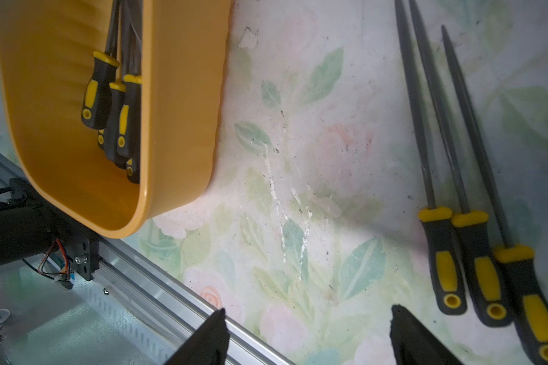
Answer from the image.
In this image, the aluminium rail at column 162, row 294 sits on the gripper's left.
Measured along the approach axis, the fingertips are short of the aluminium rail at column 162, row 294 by 11 cm.
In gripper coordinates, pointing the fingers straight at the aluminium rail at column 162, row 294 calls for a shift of 16 cm left and 12 cm down.
